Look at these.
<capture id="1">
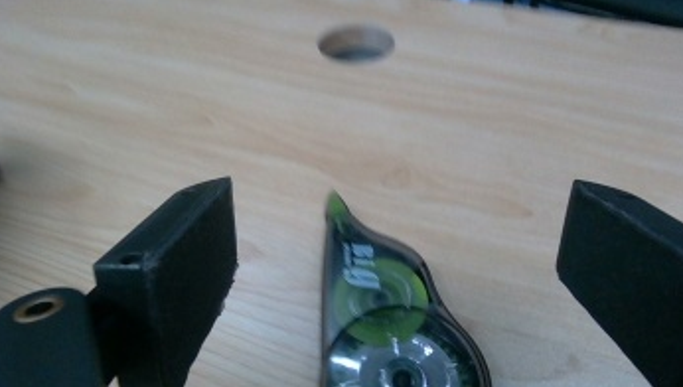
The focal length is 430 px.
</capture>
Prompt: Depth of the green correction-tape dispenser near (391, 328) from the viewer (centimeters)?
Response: The depth is 13.1 centimeters.

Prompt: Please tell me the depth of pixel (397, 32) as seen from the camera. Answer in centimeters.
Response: I'd estimate 28.3 centimeters.

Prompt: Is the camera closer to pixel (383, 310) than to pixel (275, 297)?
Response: yep

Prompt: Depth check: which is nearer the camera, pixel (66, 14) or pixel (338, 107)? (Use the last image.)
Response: Pixel (338, 107).

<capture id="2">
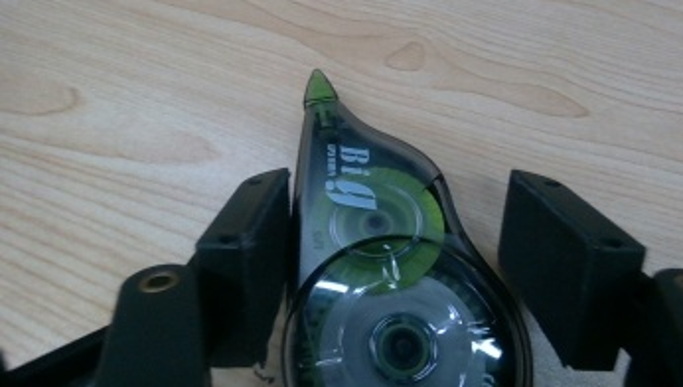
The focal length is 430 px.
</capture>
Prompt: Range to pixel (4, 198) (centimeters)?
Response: Approximately 11.9 centimeters.

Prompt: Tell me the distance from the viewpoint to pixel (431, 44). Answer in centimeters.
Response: The camera is 14.3 centimeters from pixel (431, 44).

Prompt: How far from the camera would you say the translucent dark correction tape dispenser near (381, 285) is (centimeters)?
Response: The depth is 8.9 centimeters.

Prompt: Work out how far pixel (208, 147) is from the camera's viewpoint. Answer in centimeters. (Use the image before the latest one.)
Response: I'd say 21.6 centimeters.

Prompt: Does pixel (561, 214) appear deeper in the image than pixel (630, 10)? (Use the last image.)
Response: nope

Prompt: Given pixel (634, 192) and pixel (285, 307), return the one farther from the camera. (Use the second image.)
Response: Pixel (634, 192) sits farther back.

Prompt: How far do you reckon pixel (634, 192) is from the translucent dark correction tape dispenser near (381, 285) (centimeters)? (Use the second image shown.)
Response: approx 7.8 centimeters

